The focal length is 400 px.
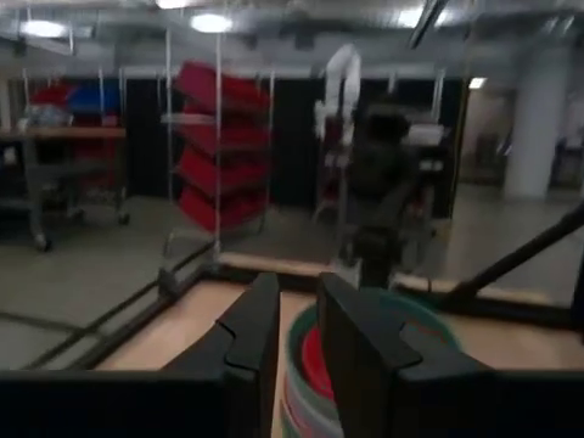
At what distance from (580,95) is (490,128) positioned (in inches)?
38.31

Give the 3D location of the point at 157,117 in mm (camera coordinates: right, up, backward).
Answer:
(-1703, 1282, -4876)

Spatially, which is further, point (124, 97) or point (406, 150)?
point (124, 97)

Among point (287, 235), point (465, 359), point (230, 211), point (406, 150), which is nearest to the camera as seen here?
point (465, 359)

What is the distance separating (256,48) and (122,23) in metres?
1.759

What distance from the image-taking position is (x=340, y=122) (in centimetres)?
284.1

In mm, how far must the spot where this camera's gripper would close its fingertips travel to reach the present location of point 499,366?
612

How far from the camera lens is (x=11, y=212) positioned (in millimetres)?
3550

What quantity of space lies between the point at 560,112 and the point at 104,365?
5645 millimetres

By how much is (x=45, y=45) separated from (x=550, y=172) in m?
6.680

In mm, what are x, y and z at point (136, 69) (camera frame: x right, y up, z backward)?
(-1997, 1915, -4935)

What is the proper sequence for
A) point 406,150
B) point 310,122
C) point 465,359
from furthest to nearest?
point 310,122 > point 406,150 > point 465,359

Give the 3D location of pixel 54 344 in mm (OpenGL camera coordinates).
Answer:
(-1250, -662, -1968)

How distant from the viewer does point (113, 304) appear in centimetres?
245.9

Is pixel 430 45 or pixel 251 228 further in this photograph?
pixel 430 45

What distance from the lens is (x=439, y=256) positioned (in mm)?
3744

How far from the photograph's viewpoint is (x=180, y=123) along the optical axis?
3069 mm

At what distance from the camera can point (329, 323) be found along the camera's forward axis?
0.305 feet

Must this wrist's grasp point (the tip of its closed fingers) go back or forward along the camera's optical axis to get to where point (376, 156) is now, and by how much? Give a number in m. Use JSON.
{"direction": "forward", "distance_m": 0.444}

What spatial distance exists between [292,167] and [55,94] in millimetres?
3131

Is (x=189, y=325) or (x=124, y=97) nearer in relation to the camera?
(x=189, y=325)

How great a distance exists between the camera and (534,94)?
4.821 metres

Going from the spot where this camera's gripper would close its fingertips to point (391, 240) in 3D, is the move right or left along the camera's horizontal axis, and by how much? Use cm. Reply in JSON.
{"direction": "right", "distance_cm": 18.2}

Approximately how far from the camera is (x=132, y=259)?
328.7cm

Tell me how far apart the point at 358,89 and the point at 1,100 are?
4.554m

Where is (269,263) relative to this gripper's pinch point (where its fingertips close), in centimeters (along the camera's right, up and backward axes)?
(-6.1, -9.2, -88.0)

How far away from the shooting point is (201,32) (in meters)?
4.806
